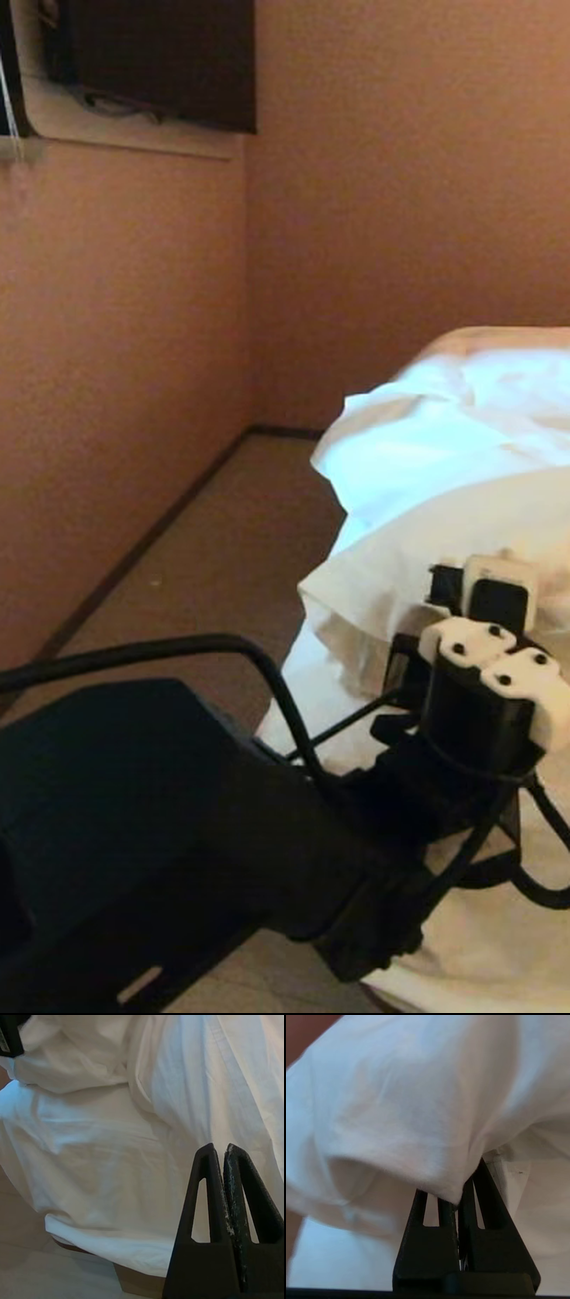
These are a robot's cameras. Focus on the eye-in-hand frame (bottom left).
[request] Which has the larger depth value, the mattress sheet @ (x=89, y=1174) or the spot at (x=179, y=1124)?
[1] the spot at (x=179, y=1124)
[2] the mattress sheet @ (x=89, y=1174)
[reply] 2
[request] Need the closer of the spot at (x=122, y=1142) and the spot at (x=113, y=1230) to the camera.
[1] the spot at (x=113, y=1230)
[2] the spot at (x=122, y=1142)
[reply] 2
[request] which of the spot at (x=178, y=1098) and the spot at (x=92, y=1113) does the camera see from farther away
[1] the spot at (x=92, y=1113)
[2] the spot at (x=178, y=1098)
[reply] 1
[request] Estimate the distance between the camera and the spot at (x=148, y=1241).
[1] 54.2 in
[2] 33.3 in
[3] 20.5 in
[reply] 3
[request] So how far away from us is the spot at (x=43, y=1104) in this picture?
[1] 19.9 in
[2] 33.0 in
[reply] 1
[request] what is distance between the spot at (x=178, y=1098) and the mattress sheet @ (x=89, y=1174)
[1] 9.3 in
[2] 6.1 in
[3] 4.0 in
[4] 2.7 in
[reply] 1
